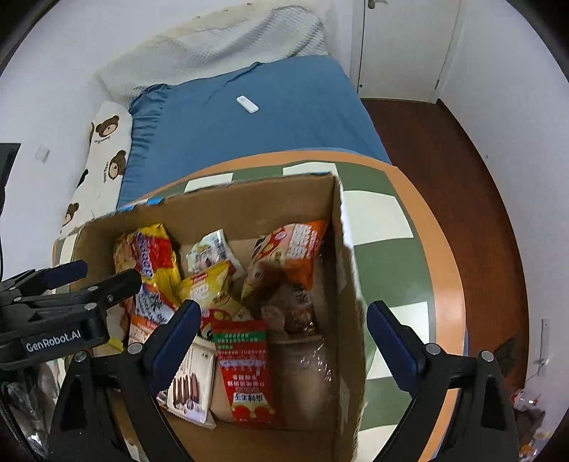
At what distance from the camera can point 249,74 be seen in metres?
0.941

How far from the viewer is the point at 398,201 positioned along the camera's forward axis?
9.96 inches

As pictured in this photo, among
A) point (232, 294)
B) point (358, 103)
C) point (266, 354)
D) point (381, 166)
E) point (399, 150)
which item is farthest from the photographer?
point (399, 150)

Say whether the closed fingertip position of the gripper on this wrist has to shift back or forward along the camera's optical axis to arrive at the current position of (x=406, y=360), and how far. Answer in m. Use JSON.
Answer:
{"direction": "back", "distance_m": 0.065}

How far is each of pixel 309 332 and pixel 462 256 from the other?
1.238 metres

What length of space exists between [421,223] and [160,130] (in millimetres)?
1154

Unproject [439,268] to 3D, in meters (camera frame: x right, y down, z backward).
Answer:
(0.166, 0.029, -0.191)

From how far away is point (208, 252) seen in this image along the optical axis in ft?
0.765

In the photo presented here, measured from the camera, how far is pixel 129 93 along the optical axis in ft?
3.086

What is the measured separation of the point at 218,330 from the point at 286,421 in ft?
0.425

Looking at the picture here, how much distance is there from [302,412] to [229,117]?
3.365 ft

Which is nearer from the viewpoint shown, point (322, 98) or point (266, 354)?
point (266, 354)

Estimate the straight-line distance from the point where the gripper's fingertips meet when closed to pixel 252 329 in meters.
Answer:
0.087

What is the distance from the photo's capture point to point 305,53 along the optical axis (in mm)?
943

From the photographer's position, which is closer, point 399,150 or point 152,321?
point 152,321

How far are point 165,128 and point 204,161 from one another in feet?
1.292

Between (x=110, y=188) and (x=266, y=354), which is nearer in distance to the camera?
(x=266, y=354)

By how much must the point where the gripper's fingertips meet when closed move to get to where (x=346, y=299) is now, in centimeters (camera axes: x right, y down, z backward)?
(4.6, 0.7, -2.6)

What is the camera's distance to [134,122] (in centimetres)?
92.4

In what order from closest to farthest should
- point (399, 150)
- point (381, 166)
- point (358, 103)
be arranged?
point (381, 166)
point (358, 103)
point (399, 150)

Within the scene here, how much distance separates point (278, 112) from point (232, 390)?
94.5 cm

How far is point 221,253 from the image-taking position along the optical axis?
233mm

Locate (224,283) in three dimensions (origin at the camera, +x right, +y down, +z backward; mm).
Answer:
(-58, 42, -209)

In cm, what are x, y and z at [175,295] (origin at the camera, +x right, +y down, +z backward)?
(-12.4, 6.3, -22.7)

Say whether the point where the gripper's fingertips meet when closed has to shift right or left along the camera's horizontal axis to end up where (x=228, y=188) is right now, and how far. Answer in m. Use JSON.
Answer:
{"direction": "left", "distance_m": 0.046}

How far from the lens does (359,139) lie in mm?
715

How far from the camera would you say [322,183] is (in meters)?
0.167
